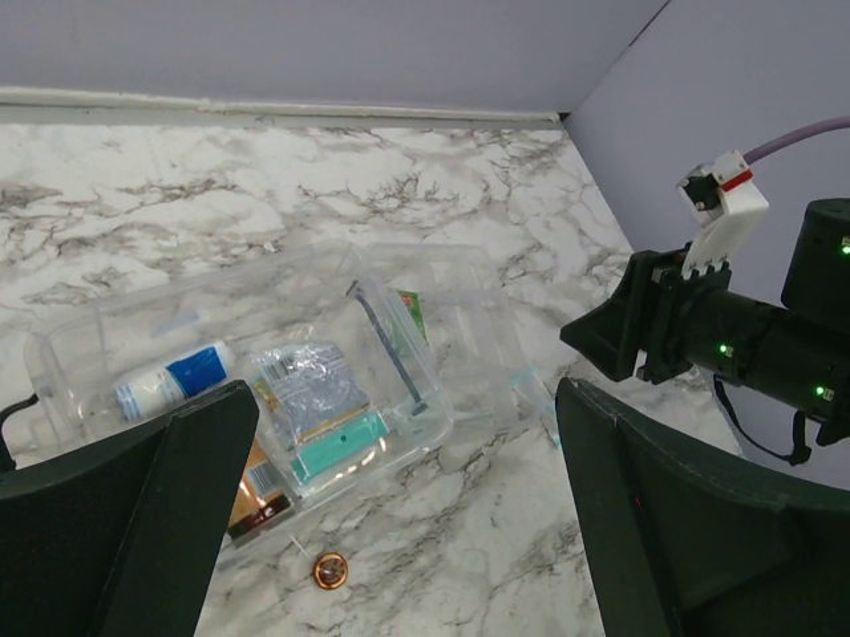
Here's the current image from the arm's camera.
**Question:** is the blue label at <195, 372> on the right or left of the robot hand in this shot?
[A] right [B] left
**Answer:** B

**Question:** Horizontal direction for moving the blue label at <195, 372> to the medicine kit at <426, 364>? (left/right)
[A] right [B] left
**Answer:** A

